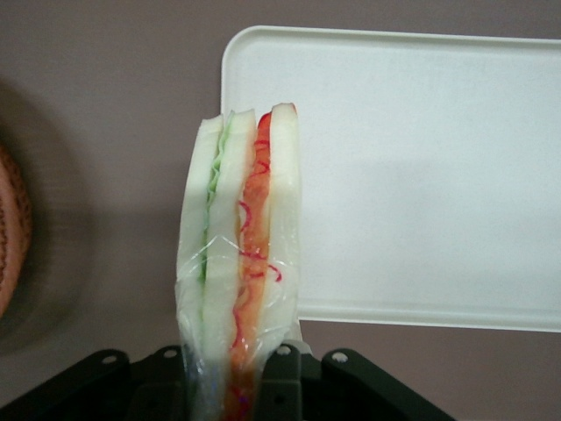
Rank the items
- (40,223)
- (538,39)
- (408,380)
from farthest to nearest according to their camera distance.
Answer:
1. (408,380)
2. (40,223)
3. (538,39)

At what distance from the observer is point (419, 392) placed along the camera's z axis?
360mm

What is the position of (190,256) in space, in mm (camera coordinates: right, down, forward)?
(-36, 16, 134)

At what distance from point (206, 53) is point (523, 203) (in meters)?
0.33

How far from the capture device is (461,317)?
1.123ft

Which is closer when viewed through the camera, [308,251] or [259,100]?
[259,100]

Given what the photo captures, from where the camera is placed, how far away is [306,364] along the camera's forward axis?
0.11 meters

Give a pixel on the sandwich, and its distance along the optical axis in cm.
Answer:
(239,280), 12.3 cm

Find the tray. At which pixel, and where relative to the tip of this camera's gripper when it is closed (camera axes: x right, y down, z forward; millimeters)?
(420,175), offset (142, -89, 156)

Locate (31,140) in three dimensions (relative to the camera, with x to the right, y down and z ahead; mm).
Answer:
(-240, -71, 321)

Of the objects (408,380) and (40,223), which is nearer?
(40,223)

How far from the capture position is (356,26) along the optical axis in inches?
11.82

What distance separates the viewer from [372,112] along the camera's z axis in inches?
12.24

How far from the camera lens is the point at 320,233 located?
33.1 cm

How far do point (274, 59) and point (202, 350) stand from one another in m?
0.27

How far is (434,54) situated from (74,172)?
0.35 metres

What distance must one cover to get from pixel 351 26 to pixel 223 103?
0.13 metres

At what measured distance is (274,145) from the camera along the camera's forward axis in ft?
0.51

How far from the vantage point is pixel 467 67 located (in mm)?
303
